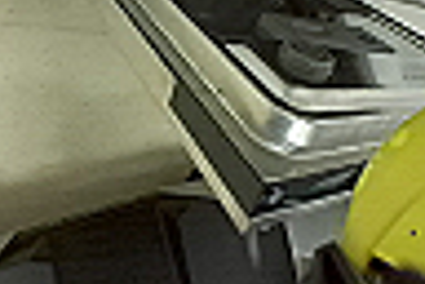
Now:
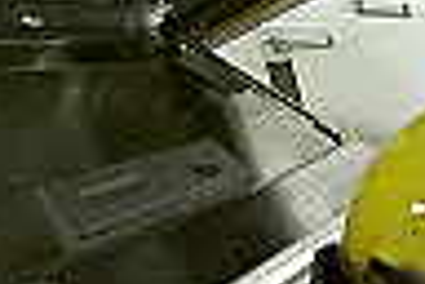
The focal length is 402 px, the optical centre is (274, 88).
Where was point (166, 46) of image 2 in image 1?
out of view
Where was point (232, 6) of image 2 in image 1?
out of view
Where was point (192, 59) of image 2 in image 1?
out of view
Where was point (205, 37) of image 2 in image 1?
out of view
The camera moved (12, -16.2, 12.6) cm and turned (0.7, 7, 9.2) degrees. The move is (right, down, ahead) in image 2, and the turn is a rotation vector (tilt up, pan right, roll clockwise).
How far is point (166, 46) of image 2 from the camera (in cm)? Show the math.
In image 1: out of view, so can't triangulate
Depth ≈ 82.7 cm
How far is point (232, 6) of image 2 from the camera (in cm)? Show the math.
In image 1: out of view, so can't triangulate
Depth ≈ 79.4 cm
